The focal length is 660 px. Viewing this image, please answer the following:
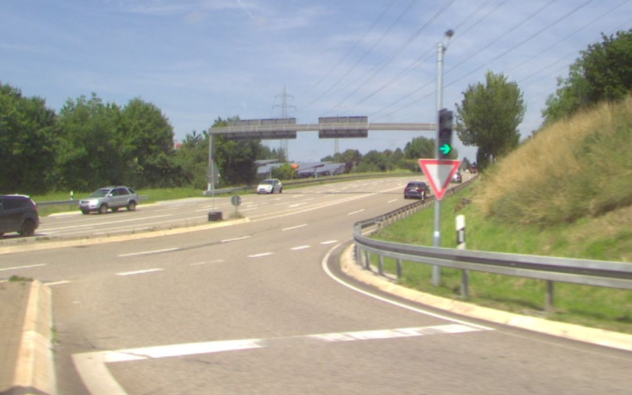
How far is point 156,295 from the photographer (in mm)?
11449

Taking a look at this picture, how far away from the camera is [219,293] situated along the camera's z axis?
11851mm

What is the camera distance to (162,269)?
16.1 meters

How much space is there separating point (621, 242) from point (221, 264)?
1007cm

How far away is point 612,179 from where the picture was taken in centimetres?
1629

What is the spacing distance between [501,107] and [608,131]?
16456 mm

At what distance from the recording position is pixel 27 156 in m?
55.9

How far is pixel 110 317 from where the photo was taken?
917cm

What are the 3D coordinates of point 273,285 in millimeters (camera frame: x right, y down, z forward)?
(-847, 1725, 13363)

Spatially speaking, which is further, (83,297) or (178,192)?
(178,192)

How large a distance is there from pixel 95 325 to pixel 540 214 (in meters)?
11.6

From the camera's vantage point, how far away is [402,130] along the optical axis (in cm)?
6170

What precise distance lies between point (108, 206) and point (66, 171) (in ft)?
52.7

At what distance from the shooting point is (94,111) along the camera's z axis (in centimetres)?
6000

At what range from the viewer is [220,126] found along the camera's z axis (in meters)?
75.7

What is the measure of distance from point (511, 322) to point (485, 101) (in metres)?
29.0

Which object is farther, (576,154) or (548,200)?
(576,154)

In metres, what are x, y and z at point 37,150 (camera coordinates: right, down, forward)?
(-23.58, -3.86, 56.51)

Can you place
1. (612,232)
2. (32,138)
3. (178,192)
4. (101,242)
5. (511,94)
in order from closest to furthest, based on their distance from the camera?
1. (612,232)
2. (101,242)
3. (511,94)
4. (32,138)
5. (178,192)

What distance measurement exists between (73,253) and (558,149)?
17.0 metres

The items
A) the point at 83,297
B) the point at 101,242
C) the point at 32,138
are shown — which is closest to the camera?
the point at 83,297

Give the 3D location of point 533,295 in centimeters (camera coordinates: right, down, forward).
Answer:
(350, 152, 1047)

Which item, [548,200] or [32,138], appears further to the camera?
[32,138]
